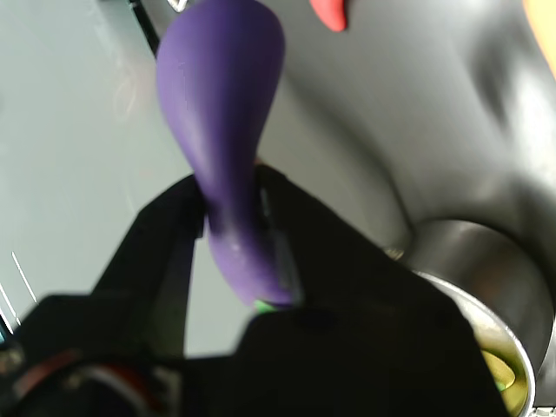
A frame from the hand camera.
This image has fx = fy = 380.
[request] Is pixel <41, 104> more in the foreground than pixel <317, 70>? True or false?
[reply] False
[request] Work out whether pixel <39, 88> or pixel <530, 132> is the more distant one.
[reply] Pixel <39, 88>
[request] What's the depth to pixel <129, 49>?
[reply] 570 mm
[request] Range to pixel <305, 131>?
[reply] 385 mm
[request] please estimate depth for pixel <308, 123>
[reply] 376 mm
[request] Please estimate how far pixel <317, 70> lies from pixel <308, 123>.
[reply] 61 mm
